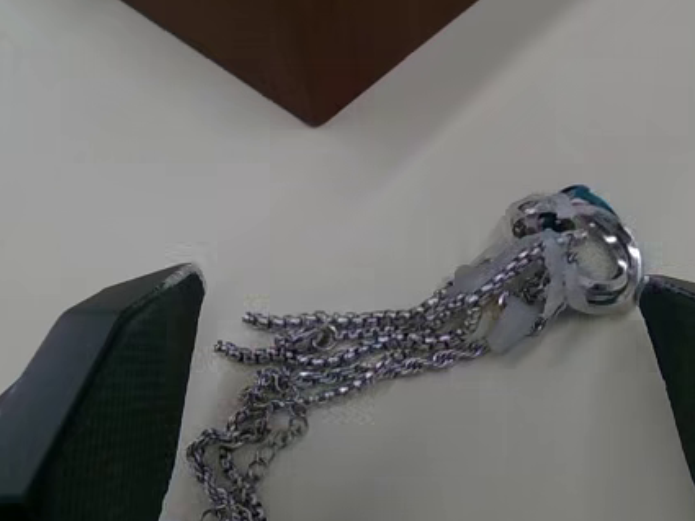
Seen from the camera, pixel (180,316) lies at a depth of 3.7 inches.
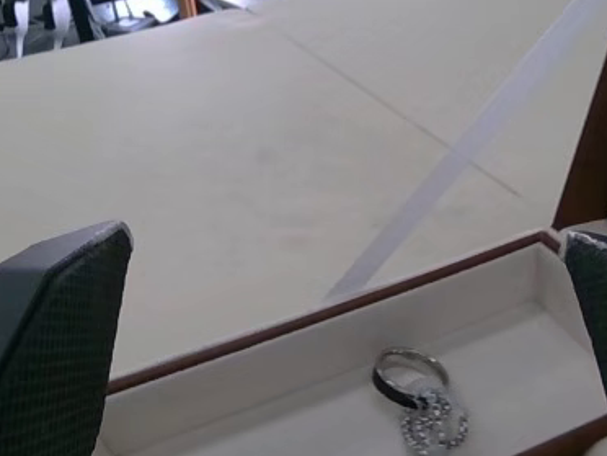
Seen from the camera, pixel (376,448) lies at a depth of 7.4 inches.
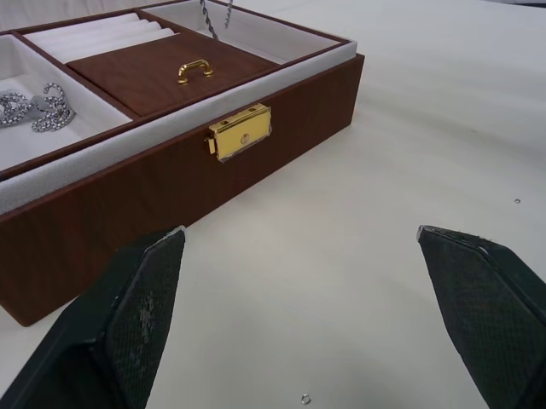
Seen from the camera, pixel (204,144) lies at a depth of 6.0 inches.
